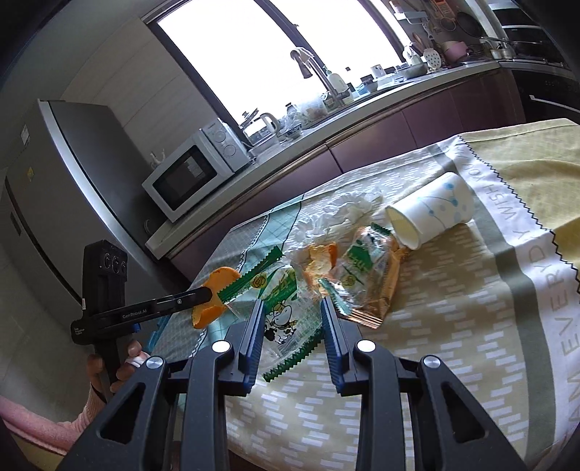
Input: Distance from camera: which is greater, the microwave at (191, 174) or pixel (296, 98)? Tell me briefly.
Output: Pixel (296, 98) is farther.
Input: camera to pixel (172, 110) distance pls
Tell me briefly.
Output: Maybe 967 mm.
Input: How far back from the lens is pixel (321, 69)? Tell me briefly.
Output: It's roughly 918 mm from the lens.
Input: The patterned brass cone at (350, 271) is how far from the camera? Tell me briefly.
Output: I can't answer that: there isn't a patterned brass cone in the photo.
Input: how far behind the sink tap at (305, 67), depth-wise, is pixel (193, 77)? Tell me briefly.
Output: The gap is 150 mm.
